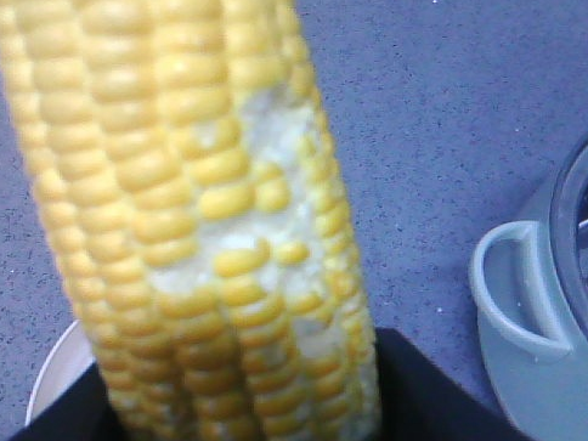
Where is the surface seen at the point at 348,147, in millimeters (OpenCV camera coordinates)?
(44, -60, 502)

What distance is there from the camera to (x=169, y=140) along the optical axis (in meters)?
0.07

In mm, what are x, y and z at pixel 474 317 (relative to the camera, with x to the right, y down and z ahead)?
(125, 68, 429)

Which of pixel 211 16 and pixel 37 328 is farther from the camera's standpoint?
pixel 37 328

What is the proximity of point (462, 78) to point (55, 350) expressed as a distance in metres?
0.40

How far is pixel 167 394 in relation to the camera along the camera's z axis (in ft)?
0.28

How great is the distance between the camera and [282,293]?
0.08 m

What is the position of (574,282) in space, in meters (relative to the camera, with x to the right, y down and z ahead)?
(0.136, 0.030, 0.305)

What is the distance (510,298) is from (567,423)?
0.07 metres

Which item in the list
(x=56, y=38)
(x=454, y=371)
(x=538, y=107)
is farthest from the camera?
(x=538, y=107)

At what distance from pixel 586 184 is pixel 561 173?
0.047 feet

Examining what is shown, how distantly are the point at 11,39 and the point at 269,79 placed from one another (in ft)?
0.11

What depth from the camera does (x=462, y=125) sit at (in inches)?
20.42

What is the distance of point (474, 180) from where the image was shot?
1.610ft

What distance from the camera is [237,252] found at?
79 mm

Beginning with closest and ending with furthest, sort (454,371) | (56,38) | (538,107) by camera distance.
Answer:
(56,38), (454,371), (538,107)

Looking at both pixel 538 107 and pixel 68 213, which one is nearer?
pixel 68 213

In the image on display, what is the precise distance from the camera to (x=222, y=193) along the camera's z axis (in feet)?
0.25

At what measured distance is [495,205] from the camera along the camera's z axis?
0.48m

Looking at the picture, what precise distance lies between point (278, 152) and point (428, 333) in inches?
14.13

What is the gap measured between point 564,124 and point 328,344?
0.50 m

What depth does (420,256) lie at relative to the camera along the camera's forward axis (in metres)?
0.45

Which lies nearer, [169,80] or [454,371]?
[169,80]
